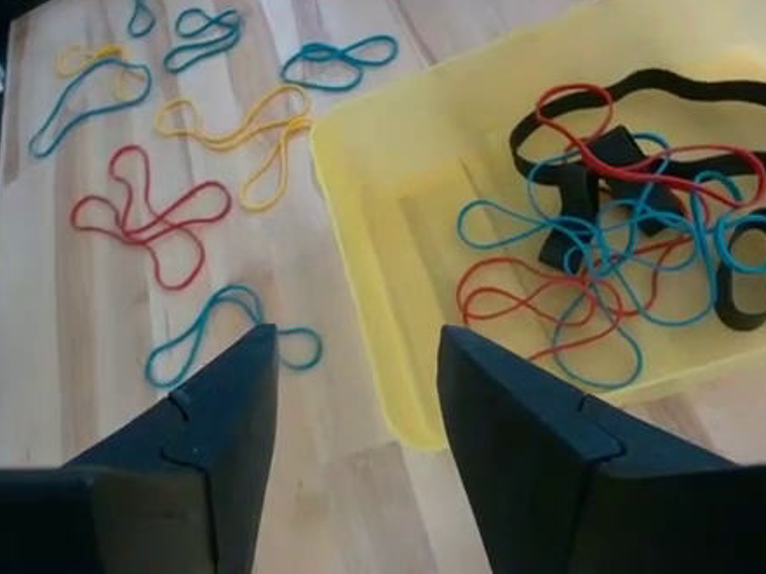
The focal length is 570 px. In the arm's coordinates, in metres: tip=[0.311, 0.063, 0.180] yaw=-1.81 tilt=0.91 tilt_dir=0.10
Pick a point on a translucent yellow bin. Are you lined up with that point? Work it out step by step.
Translucent yellow bin: pixel (752, 14)
Spot straight below the gripper: (497, 471)
Offset right in the image: about 0.166 m
Offset up in the image: about 0.220 m
Image right, in the arm's axes = (cos(yaw), sin(yaw)) = (cos(-1.81), sin(-1.81)) = (-0.237, -0.972)
Image up, in the arm's axes = (-sin(yaw), cos(yaw)) = (0.972, -0.237)
Move = offset right * image right + offset up * image up = 0.166 * (-0.237, -0.972) + 0.220 * (0.972, -0.237) = (0.174, -0.213) m
New position = tip + move = (0.311, 0.063) + (0.174, -0.213) = (0.485, -0.150) m
Distance to move = sqrt(0.174^2 + (-0.213)^2) = 0.275 m
Lined up (within 0.02 m)? 0.275 >= 0.02, so no
